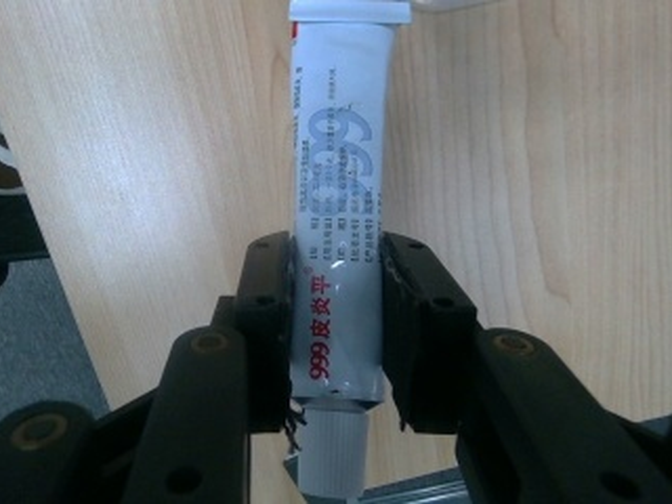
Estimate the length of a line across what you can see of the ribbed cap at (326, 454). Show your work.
Physical span ≈ 1.4 cm
Opposite edges: (300, 452), (367, 457)
Apparent span = √((367 − 300)² + (457 − 452)²) = 67 px
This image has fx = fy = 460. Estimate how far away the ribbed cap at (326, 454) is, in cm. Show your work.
Distance from the camera = focal length × physical span / apparent span = 460 × 1.4 / 67 = 9.6 cm
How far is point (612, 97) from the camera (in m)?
0.220
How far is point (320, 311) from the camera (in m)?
0.094
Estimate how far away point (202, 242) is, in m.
0.223
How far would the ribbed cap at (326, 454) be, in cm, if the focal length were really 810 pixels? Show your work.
Distance from the camera = focal length × physical span / apparent span = 810 × 1.4 / 67 = 16.9 cm
